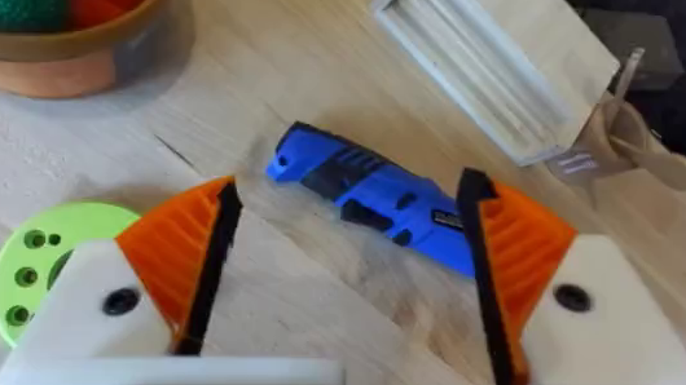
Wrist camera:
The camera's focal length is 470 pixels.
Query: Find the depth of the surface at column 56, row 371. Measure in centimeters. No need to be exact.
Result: It's 10 cm away.
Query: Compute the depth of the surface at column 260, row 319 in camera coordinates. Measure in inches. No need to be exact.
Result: It's about 12 in away.
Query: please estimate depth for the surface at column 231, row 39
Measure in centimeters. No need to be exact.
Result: 33 cm.
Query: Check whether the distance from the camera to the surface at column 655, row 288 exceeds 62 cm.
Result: Nope
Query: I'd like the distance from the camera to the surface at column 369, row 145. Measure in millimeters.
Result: It's 354 mm away.
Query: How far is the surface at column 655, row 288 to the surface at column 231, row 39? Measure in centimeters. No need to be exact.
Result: approx 43 cm
